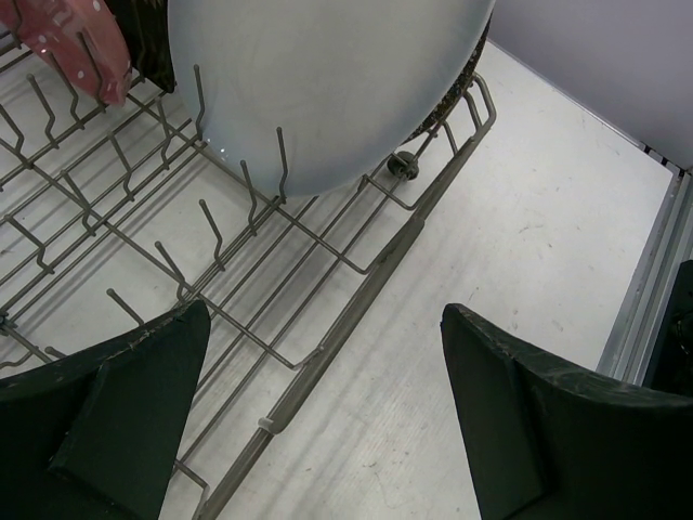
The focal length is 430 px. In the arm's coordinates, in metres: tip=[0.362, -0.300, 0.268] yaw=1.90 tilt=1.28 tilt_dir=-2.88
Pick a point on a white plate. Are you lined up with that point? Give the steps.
White plate: at (325, 87)
Going straight down, the gripper lands at: (272, 389)
Offset right in the picture ~ 0.013 m
Offset up in the picture ~ 0.187 m
Picture right, in the arm's axes = (cos(yaw), sin(yaw)) = (cos(1.90), sin(1.90)) = (-0.323, 0.946)
Picture up, in the arm's axes = (-sin(yaw), cos(yaw)) = (-0.946, -0.323)
Move = offset right * picture right + offset up * picture up = 0.013 * (-0.323, 0.946) + 0.187 * (-0.946, -0.323) = (-0.181, -0.048) m
New position = tip + move = (0.362, -0.300) + (-0.181, -0.048) = (0.181, -0.348) m
Length of the move = sqrt((-0.181)**2 + (-0.048)**2) = 0.187 m
Lined up (within 0.02 m)? 0.187 >= 0.02, so no
